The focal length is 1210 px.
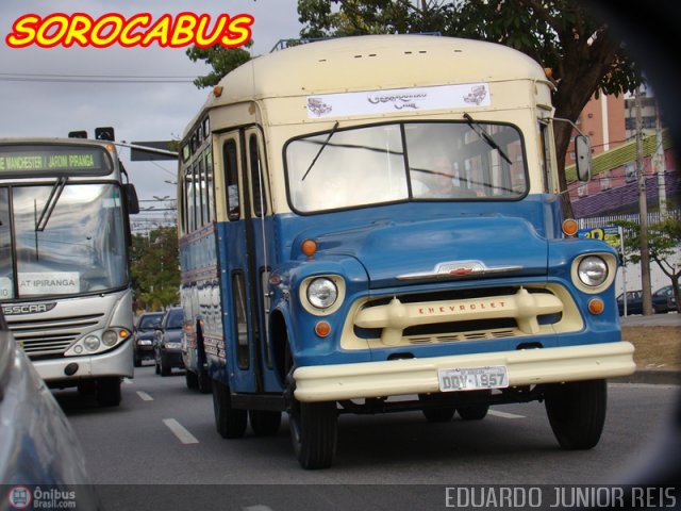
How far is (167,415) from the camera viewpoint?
1462 cm

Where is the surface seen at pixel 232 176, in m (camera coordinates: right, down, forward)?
(-0.89, -0.65, 10.01)

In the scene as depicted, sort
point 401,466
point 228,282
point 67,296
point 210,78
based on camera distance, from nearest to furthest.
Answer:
1. point 401,466
2. point 228,282
3. point 67,296
4. point 210,78

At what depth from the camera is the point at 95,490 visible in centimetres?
342

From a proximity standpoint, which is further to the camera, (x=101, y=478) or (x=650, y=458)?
(x=101, y=478)

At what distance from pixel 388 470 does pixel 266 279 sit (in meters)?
1.93

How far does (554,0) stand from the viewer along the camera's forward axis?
17156mm

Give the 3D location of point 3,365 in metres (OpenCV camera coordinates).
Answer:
(-0.85, 0.28, 3.07)

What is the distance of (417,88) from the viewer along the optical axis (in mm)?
9336

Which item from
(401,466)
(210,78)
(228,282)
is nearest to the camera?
(401,466)

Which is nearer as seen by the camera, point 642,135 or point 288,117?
point 288,117

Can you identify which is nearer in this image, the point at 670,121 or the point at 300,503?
the point at 670,121

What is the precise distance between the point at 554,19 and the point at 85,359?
791 centimetres

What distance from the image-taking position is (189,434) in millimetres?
11945

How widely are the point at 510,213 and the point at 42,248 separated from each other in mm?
8358

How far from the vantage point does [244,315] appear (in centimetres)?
999

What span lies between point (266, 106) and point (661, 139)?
6.28 meters

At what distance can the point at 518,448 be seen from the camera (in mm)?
9000

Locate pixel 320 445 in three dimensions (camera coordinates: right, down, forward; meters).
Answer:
(-0.13, 1.28, 8.20)

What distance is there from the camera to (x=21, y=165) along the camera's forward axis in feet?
52.0

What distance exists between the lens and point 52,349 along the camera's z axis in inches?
609

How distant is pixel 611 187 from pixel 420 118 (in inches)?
1982

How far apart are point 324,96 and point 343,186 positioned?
0.75 metres
